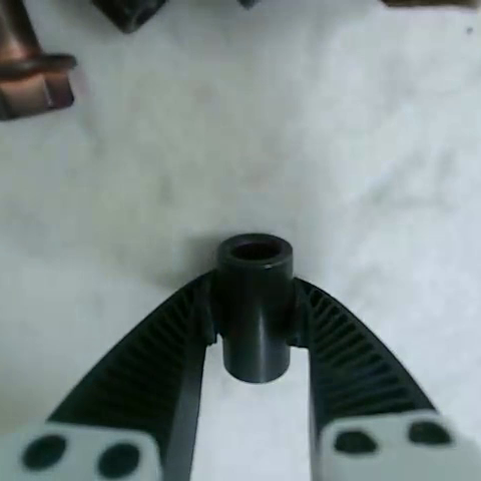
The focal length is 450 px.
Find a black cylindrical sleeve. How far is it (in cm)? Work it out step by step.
Location: (255, 321)
Endpoints: (254, 233), (254, 383)
Apparent size = 383 - 233 = 150 px
Physical size ≈ 4.3 cm
Distance = focal length * physical size / apparent size = 450 * 4.3 / 150 = 12.9 cm
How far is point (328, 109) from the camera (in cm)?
11.6
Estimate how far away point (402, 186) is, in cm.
12.5
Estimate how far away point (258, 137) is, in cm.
11.9
